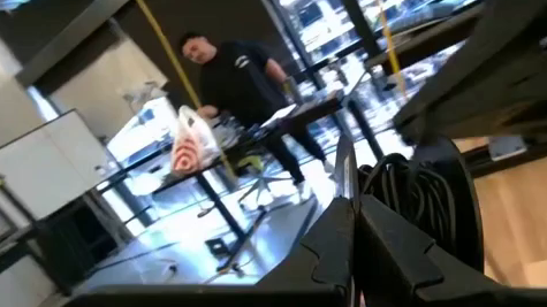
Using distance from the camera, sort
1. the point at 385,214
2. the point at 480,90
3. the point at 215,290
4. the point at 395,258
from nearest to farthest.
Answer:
the point at 215,290 < the point at 395,258 < the point at 385,214 < the point at 480,90

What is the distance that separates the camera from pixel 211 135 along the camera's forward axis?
95.64 inches

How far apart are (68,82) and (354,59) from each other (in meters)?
2.879

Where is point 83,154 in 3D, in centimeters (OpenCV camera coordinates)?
(-188.4, 1.2, 391.6)

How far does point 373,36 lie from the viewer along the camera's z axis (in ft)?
3.505

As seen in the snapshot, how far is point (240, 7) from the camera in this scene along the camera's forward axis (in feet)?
10.700

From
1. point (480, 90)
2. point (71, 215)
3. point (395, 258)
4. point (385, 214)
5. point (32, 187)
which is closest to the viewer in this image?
point (395, 258)

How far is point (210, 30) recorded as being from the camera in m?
3.400

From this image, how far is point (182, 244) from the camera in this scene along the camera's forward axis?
12.884ft

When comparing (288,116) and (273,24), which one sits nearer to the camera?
(288,116)

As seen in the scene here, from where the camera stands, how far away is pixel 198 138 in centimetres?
240.1

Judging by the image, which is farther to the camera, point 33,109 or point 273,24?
point 33,109

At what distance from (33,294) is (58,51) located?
7.516ft

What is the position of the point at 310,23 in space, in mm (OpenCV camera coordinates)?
(337, -1172, 3337)

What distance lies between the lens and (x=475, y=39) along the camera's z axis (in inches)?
5.14

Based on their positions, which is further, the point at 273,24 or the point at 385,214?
the point at 273,24

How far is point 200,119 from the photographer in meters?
2.468

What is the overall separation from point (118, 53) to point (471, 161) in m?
3.735

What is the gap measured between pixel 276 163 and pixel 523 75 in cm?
354.1

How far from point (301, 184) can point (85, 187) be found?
2151 millimetres

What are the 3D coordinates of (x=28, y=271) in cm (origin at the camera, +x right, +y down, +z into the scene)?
(-206.6, 100.6, 335.7)

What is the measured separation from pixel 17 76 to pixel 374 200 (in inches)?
192.50

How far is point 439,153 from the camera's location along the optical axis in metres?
0.128
